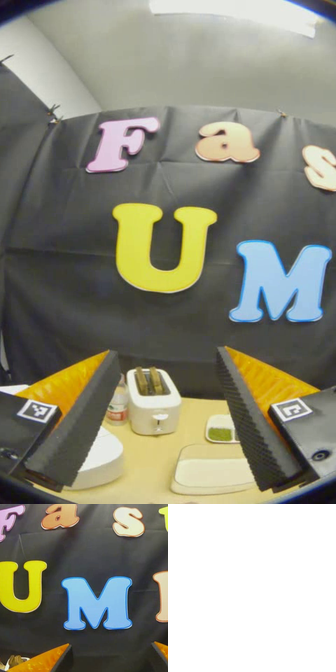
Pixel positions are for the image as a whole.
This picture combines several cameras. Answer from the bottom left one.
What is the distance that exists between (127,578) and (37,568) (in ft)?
1.555

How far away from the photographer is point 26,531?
0.805 m

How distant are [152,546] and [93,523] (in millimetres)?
365

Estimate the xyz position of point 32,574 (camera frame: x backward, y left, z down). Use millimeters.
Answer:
(-769, 284, -81)

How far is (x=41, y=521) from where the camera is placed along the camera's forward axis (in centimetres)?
80.3

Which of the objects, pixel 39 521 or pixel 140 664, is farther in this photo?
pixel 39 521

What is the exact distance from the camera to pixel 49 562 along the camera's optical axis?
30.26 inches

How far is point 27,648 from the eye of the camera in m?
0.741

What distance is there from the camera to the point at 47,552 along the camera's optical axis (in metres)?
0.775

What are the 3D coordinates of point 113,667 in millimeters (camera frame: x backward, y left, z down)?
(-681, -135, 480)

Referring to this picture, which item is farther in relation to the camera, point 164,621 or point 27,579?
point 27,579

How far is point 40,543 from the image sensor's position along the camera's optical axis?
2.573 ft

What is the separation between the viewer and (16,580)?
77.7cm

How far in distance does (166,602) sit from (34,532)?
2.843ft

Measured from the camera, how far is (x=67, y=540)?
77.2 centimetres

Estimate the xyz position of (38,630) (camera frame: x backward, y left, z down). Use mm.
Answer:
(-744, 250, 253)

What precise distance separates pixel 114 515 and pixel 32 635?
0.894 metres

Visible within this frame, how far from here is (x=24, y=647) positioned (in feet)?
2.439

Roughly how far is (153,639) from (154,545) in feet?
1.883

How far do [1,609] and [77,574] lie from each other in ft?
1.681
